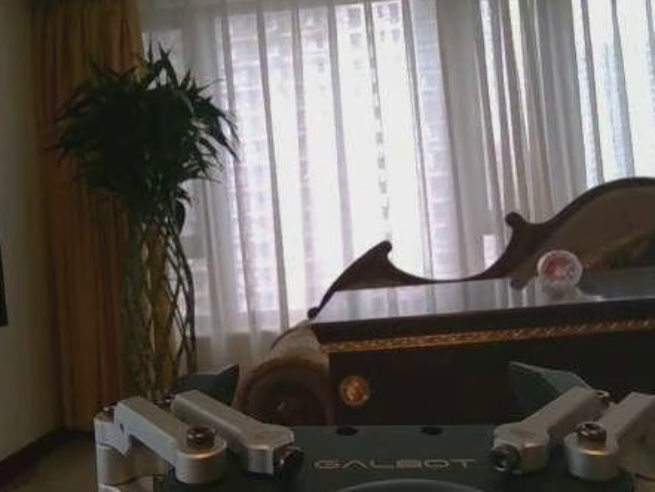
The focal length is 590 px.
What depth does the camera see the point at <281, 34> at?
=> 3.10 m
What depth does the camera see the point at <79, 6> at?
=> 3.00 m
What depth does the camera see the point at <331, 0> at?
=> 3.08 m
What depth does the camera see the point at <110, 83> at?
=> 2.26 m
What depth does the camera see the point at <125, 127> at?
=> 2.28 m
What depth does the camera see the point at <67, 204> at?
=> 3.01 m
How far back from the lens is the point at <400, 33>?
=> 3.06 m
